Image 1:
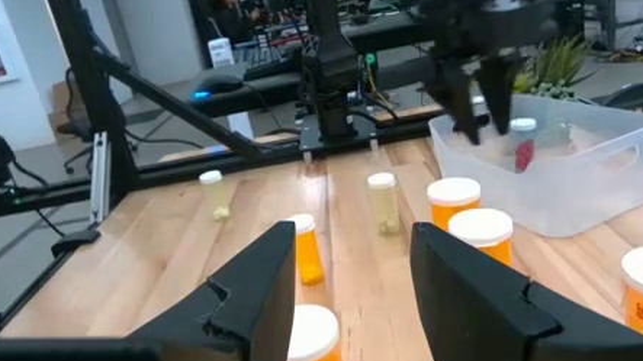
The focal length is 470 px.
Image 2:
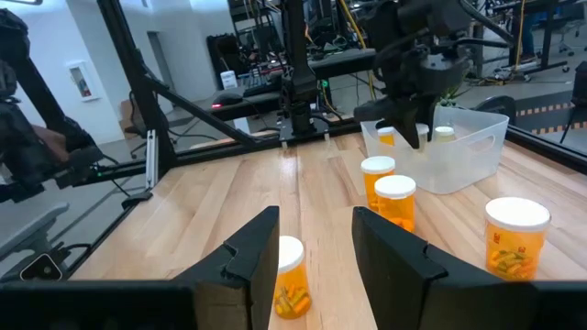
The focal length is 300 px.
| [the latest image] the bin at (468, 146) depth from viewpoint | 0.394m |
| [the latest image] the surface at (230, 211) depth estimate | 0.498m |
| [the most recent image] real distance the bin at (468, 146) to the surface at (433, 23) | 0.164m |
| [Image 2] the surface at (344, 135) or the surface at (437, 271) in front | The surface at (437, 271) |
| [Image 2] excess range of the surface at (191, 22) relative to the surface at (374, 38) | 3.847m |
